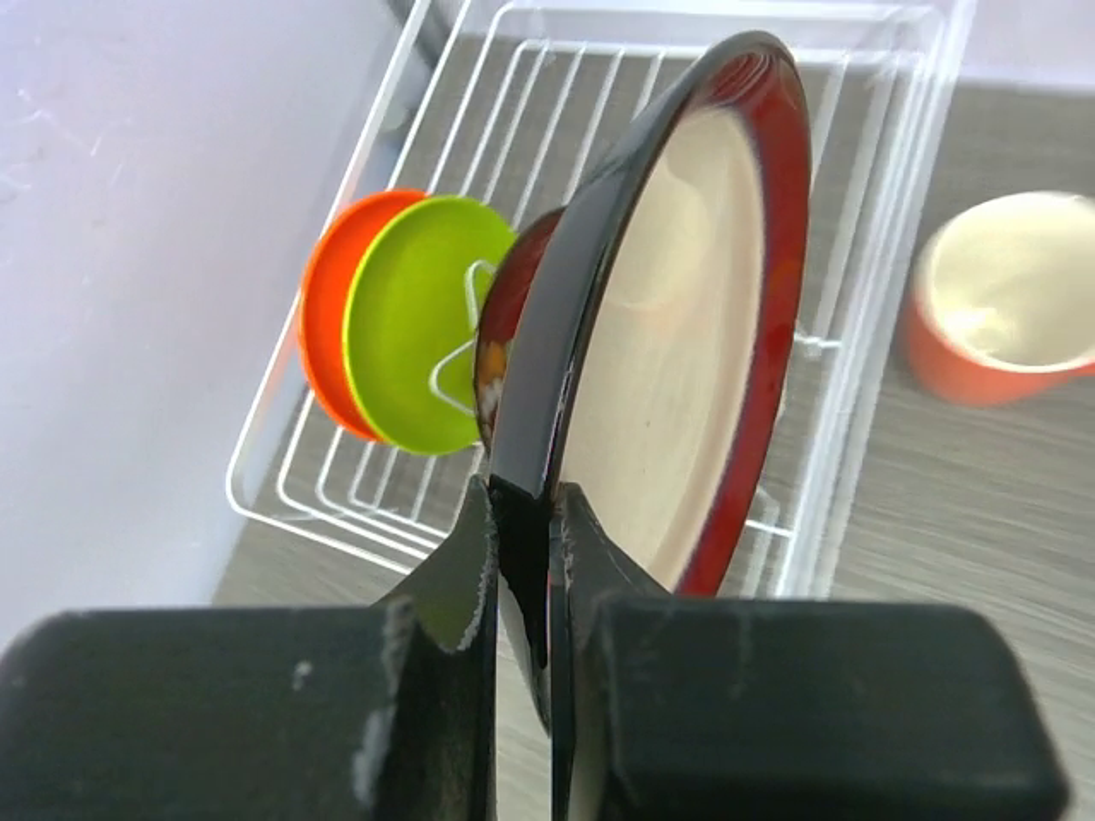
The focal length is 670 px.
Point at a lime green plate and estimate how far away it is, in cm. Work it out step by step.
Position in the image: (404, 320)
Edge pixels: (397, 446), (444, 195)
Apparent span = √((444 - 397)² + (446 - 195)²) = 255 px
Real span ≈ 13.9 cm
Distance = focal length · real span / apparent span = 670 · 13.9 / 255 = 36.5 cm
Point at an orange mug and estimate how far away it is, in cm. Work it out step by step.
Position in the image: (1001, 295)
Edge pixels: (999, 199), (999, 402)
Apparent span = 402 - 199 = 203 px
Real span ≈ 9.7 cm
Distance = focal length · real span / apparent span = 670 · 9.7 / 203 = 32.0 cm
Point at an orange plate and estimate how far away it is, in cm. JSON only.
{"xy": [339, 248], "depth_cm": 35.4}
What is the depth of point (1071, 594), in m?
0.33
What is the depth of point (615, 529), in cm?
20.6
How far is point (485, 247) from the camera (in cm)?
39.6
